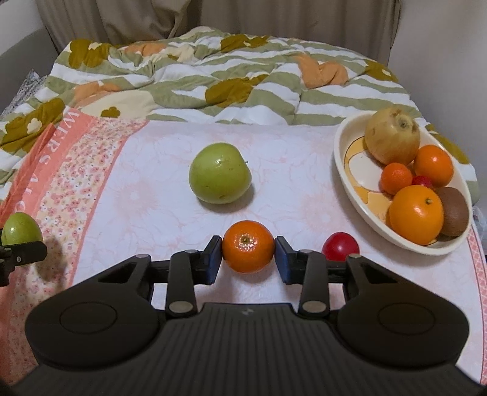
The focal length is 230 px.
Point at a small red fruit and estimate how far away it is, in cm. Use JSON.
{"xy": [426, 180], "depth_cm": 19.1}
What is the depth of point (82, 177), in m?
0.24
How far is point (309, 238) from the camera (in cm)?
19.5
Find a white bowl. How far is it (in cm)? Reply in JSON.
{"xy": [352, 127], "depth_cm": 24.7}
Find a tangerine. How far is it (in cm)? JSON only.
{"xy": [247, 245], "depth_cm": 12.9}
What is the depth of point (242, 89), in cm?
61.1
